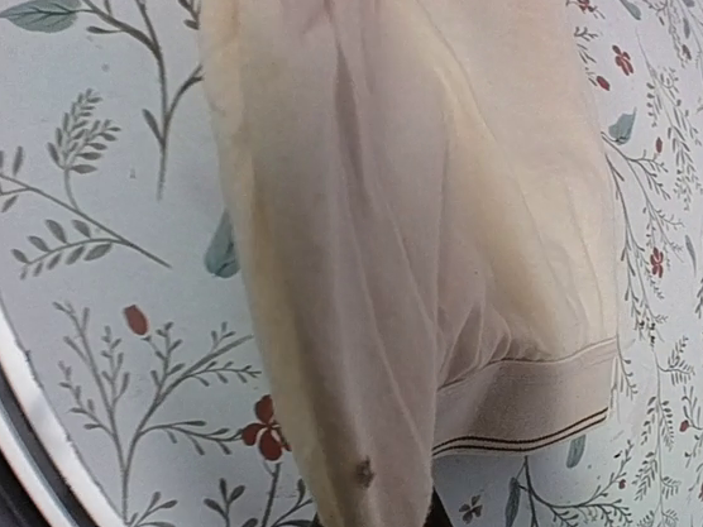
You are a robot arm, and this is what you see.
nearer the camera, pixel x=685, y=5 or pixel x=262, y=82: Pixel x=262, y=82
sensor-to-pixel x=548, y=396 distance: 13.9 centimeters
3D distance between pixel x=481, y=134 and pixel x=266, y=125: 6.6 centimeters
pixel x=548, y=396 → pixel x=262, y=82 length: 13.9 centimeters
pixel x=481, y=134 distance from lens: 12.7 centimeters
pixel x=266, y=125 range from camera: 11.1 centimeters
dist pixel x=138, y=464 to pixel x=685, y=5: 40.6 centimeters
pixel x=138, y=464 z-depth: 10.5 centimeters
